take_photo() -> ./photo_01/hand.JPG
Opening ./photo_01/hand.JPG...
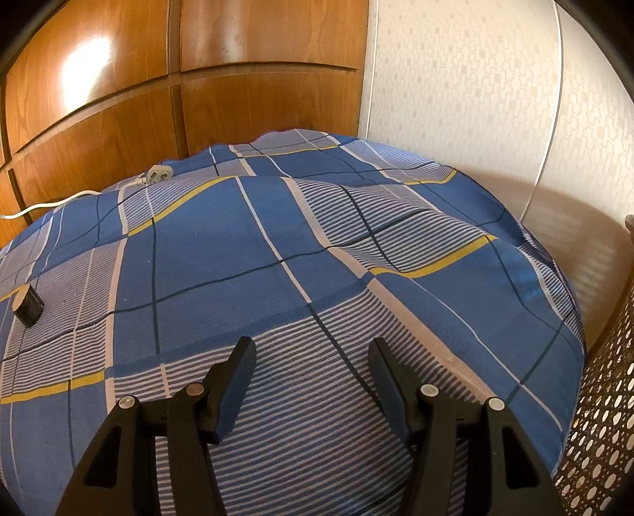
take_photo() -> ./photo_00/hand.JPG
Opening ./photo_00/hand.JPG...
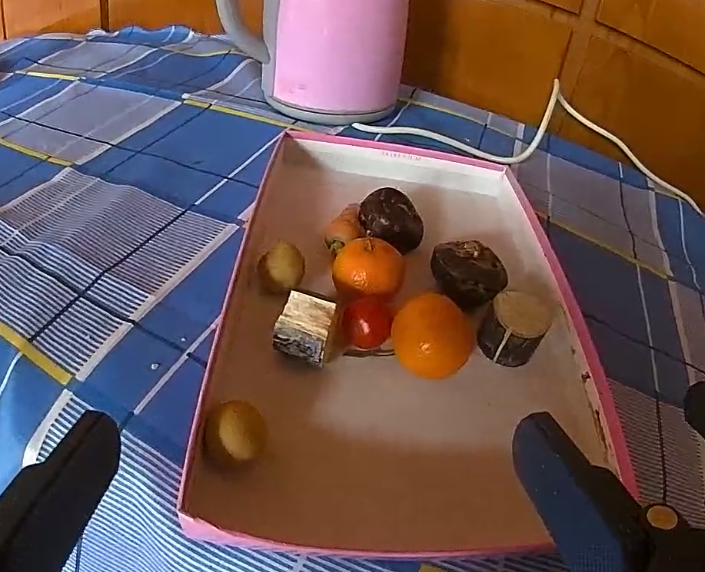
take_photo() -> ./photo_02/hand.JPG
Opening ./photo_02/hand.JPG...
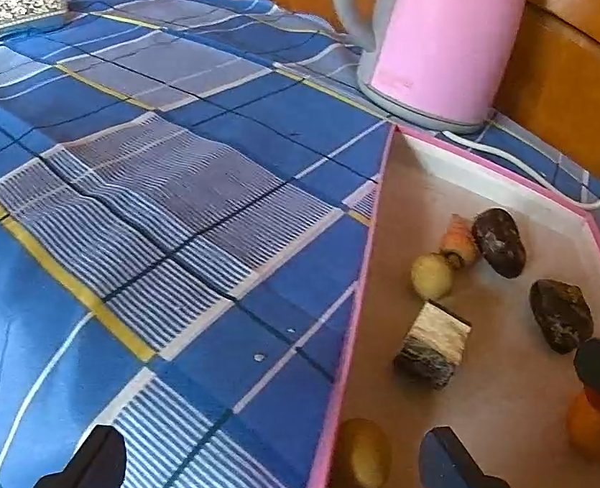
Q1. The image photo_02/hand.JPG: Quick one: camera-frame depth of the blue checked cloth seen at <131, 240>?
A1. 20.9cm

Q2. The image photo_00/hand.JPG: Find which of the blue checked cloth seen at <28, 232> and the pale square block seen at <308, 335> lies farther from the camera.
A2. the blue checked cloth

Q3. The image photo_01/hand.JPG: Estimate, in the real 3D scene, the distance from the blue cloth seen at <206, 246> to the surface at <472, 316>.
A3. 19.8cm

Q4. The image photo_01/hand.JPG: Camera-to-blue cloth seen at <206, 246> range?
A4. 17.7cm

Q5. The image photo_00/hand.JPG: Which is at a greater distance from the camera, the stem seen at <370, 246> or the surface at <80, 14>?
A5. the surface at <80, 14>

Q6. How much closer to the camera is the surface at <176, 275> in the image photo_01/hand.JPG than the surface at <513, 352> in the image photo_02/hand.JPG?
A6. 5.7cm

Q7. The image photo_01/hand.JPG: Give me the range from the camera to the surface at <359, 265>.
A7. 15.6cm

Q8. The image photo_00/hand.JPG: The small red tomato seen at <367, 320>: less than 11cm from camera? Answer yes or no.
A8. no

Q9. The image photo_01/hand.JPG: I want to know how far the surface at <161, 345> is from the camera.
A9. 11.4cm

